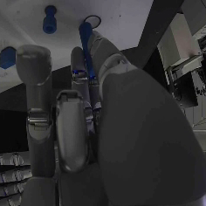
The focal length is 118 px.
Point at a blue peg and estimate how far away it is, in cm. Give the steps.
Location: (51, 17)
Edges: (49, 5), (49, 34)
Span in pixels = 34 − 5 = 29 px
Real span ≈ 2.4 cm
Distance from the camera = focal length × real span ÷ span in pixels = 118 × 2.4 ÷ 29 = 9.8 cm
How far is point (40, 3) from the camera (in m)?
0.084
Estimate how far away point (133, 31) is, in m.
0.191
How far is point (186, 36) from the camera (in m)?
1.359
